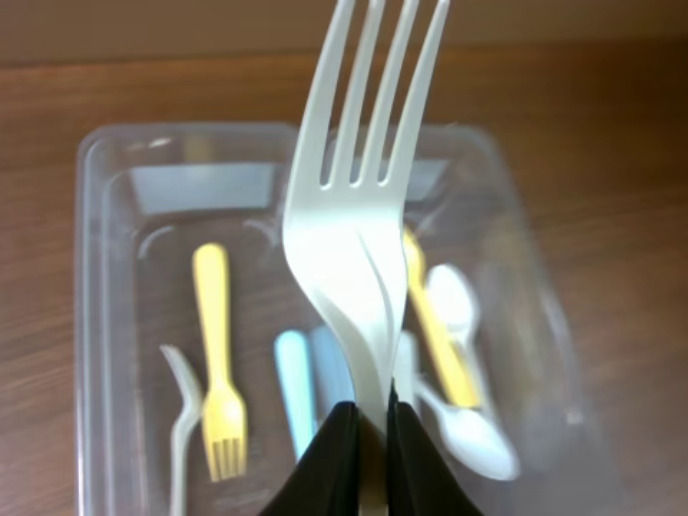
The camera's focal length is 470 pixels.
How much distance lies between pixel (33, 49) and pixel (22, 424), point to point, in centimeters? Number only. 28.6
How much distance lies between pixel (650, 490) and pixel (498, 449), point to point, in centimeters? Number only. 15.1
How much distance lies between pixel (99, 496) and pixel (171, 407), point to point, in centimeters? Number only. 7.3
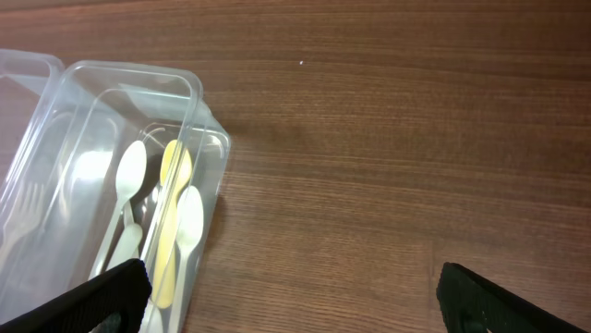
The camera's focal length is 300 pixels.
How much distance lies between pixel (567, 158) and pixel (84, 240), point to point, in centimeters? Number only. 46.6
How much distance lies between pixel (543, 46) and pixel (302, 264), point to point, in centimeters? Number only. 31.5
How much distance lies between pixel (510, 193) and pixel (87, 260), point to point, in centimeters? Number only. 40.7
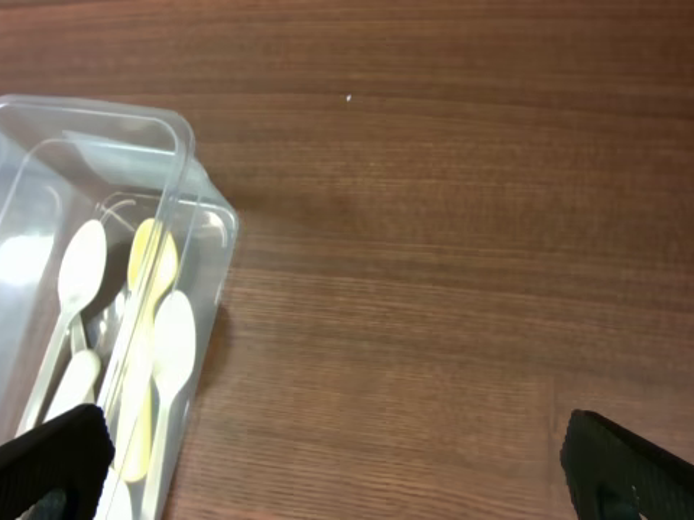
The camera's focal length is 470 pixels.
How much distance lies between pixel (96, 428) and pixel (60, 250), point to point, in centimeters? Number only. 28.3
How much distance lies between pixel (671, 201) and pixel (558, 354), point to point, in centimeters? Number only. 11.6
How much distance lies between pixel (268, 168) and pixel (404, 114), point to point, in centimeters? Number only. 10.0
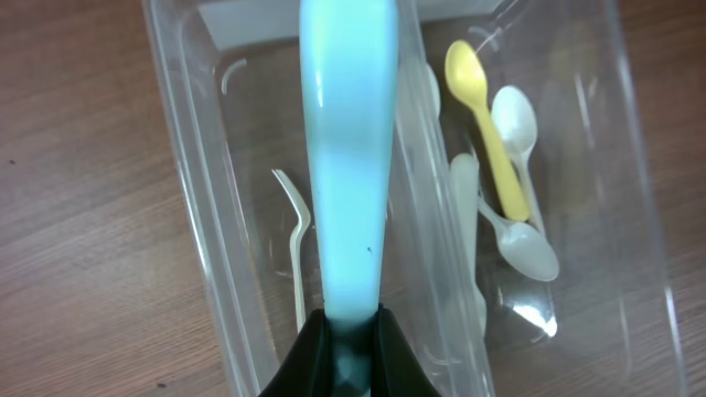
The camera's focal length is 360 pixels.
How much distance lies between pixel (161, 183) and pixel (651, 154), point to point, in centimeters? Number only. 43.5
How much distance lies between pixel (66, 17) and pixel (402, 325), point to point, in centimeters? Number only. 35.3
How much distance lies between pixel (583, 203) and pixel (92, 247), point to point, in centimeters? Number only. 41.0
